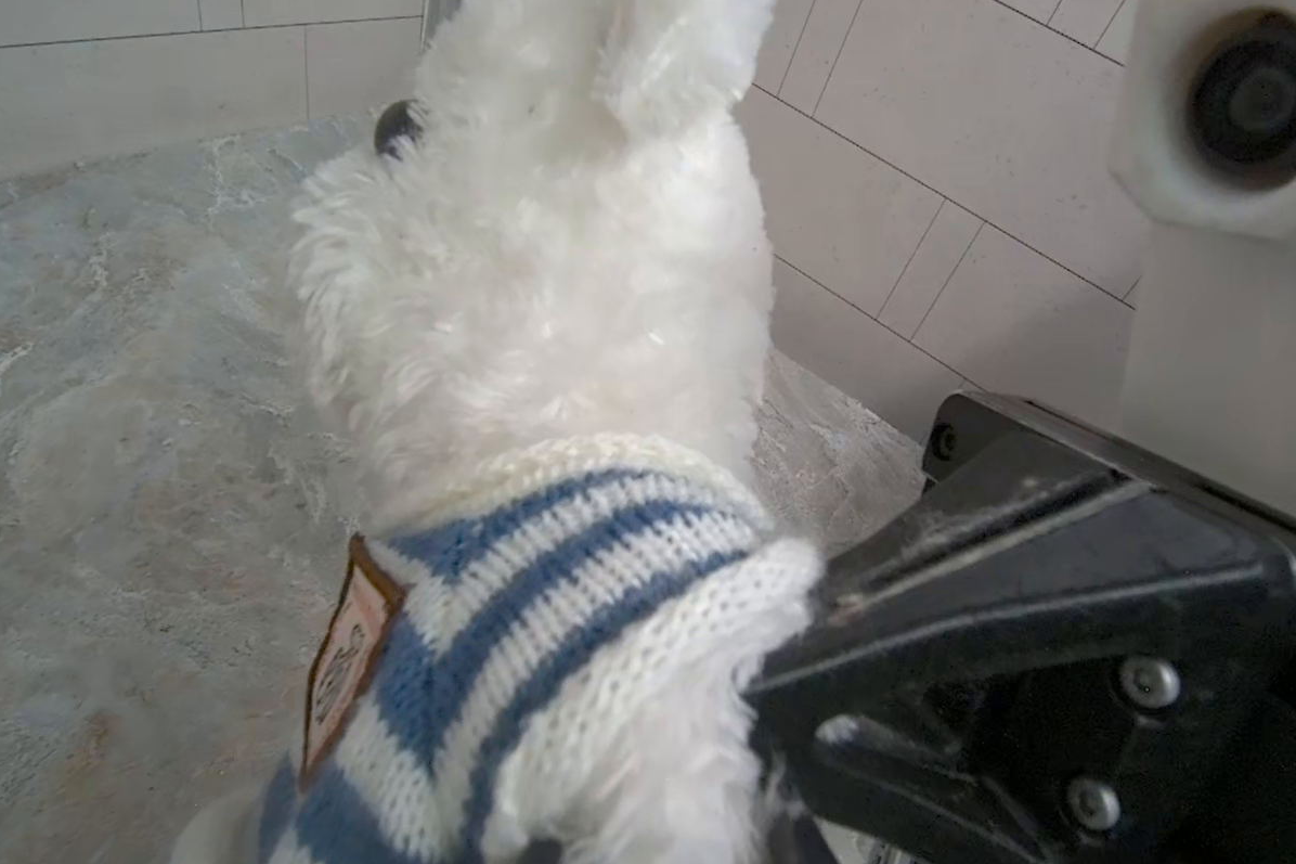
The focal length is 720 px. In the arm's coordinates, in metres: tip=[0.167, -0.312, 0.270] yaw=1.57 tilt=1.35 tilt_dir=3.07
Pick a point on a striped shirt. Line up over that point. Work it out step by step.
Striped shirt: at (545, 628)
Spot straight below the gripper: (663, 852)
Offset right in the picture ≈ -0.021 m
Offset up in the picture ≈ 0.016 m
Picture right, in the arm's axes = (cos(yaw), sin(yaw)) = (cos(1.57), sin(1.57)) = (0.001, 1.000)
Picture up, in the arm's axes = (-sin(yaw), cos(yaw)) = (-1.000, 0.001)
Move = offset right × picture right + offset up × picture up = -0.021 × (0.001, 1.000) + 0.016 × (-1.000, 0.001) = (-0.016, -0.021) m
Goal = tip + move = (0.167, -0.312) + (-0.016, -0.021) = (0.151, -0.333) m
Length of the move = √((-0.016)² + (-0.021)²) = 0.026 m
Lined up already (within 0.02 m)? 0.026 ≥ 0.02, so no
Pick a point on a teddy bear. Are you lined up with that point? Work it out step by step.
Teddy bear: at (557, 222)
Spot straight below the gripper: (663, 852)
Offset right in the picture ≈ -0.030 m
Offset up in the picture ≈ 0.075 m
Picture right, in the arm's axes = (cos(yaw), sin(yaw)) = (cos(1.57), sin(1.57)) = (0.001, 1.000)
Picture up, in the arm's axes = (-sin(yaw), cos(yaw)) = (-1.000, 0.001)
Move = offset right × picture right + offset up × picture up = -0.030 × (0.001, 1.000) + 0.075 × (-1.000, 0.001) = (-0.075, -0.030) m
Goal = tip + move = (0.167, -0.312) + (-0.075, -0.030) = (0.092, -0.342) m
Length of the move = √((-0.075)² + (-0.030)²) = 0.081 m
Lined up (within 0.02 m)? 0.081 ≥ 0.02, so no
